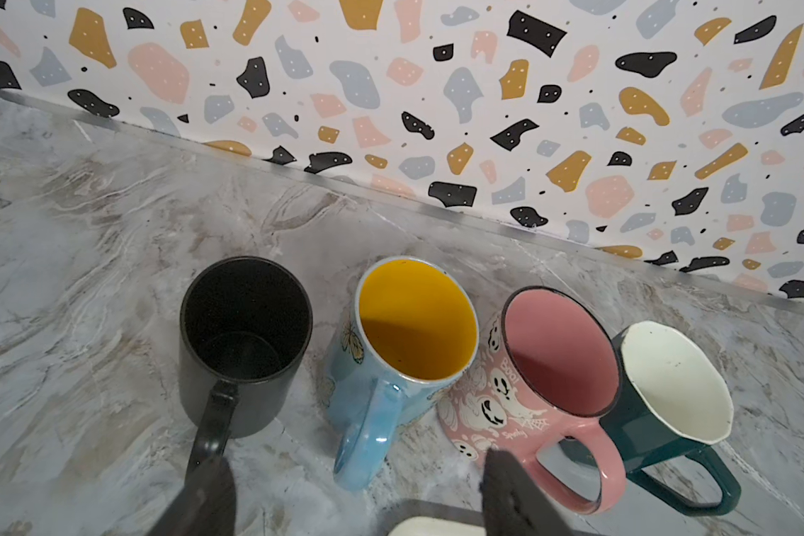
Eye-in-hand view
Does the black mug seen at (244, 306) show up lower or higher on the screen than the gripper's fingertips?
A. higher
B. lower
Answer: A
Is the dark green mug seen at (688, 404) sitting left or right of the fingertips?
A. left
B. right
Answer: B
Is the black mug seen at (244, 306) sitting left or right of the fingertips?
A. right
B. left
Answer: B
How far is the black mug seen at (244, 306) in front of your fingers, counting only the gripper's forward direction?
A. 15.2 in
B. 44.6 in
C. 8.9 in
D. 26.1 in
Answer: C
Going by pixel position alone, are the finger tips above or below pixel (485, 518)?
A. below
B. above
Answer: B
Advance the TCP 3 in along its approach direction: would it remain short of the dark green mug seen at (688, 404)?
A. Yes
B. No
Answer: A
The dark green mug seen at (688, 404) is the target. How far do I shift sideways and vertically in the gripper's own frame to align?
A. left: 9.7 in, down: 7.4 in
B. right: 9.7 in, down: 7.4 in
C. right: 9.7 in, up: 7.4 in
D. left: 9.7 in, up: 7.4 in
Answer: B
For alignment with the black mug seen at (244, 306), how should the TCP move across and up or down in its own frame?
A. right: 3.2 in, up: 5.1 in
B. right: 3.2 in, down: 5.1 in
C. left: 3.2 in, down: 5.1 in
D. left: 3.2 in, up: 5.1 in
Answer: C
